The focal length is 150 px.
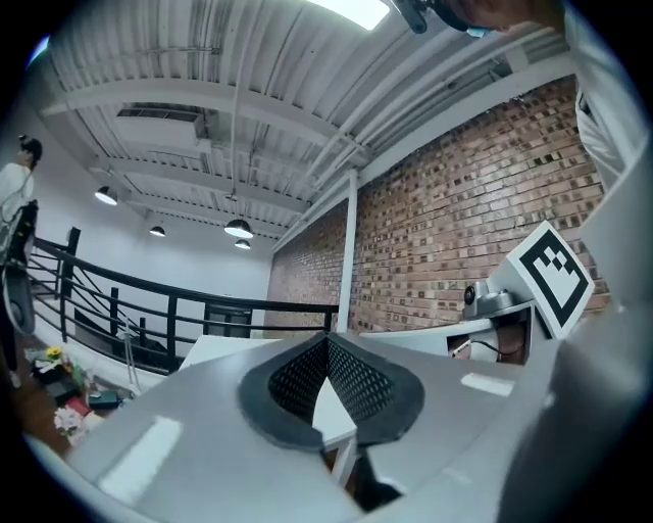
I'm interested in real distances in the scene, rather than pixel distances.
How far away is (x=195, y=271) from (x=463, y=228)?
695.9 cm

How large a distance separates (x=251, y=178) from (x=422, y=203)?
292.7 cm

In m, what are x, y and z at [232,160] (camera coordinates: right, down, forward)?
(-1.231, -1.276, 1.612)

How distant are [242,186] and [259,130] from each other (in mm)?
1368

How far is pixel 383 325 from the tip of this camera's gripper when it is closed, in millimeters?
1219

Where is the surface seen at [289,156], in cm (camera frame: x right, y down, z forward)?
(-57.3, -154.6, 204.1)

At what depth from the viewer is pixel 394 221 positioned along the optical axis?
48.99 inches

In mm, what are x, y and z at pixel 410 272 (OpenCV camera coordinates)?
(601, 93, 1032)

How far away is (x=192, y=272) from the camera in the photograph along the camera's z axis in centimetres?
461.8

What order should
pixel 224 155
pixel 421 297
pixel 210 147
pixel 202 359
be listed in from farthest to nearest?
pixel 224 155
pixel 210 147
pixel 421 297
pixel 202 359

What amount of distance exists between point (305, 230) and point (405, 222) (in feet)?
8.037

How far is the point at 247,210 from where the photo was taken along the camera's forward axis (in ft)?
13.406

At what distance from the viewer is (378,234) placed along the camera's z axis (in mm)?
1395

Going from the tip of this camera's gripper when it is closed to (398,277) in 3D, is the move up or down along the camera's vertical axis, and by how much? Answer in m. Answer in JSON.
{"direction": "down", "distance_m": 0.085}

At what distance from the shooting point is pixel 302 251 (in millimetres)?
3208

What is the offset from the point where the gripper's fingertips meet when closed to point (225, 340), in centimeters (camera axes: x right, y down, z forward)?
(-61.3, 43.3, 65.3)

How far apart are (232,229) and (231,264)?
378.6cm

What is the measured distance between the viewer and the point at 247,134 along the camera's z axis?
1.620m

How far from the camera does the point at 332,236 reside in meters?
2.178

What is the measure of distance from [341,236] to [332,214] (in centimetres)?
54.9

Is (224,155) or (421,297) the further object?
(224,155)

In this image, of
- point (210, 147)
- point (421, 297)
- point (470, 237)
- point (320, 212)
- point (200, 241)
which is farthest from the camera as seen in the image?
point (200, 241)

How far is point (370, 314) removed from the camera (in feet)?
4.207

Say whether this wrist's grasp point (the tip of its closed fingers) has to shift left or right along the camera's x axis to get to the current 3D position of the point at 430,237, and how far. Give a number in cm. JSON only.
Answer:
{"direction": "right", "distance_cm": 69.5}

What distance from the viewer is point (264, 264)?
6112mm

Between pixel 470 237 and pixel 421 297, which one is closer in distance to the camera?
pixel 470 237

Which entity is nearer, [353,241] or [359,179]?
[353,241]
